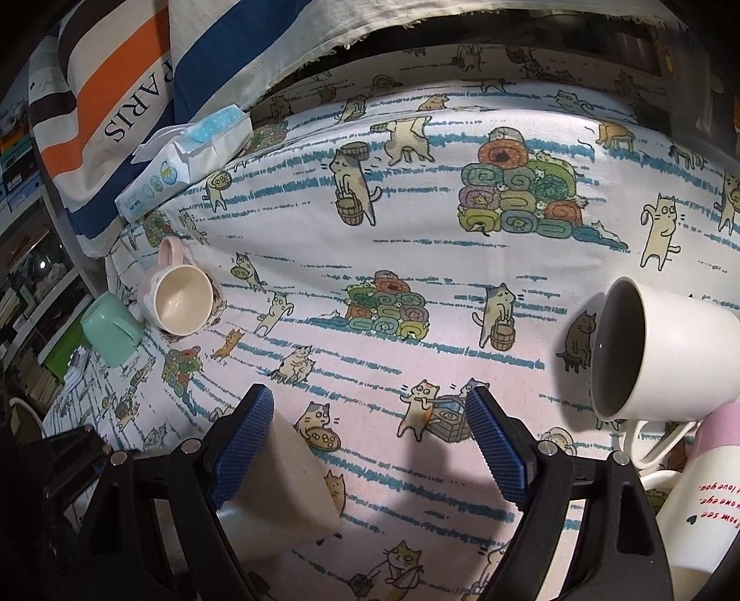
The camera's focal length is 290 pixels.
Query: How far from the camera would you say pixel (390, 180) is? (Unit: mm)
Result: It's roughly 152 millimeters from the lens.
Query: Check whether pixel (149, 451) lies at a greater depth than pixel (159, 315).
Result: no
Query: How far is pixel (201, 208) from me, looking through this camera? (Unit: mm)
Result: Estimated at 220 millimeters.
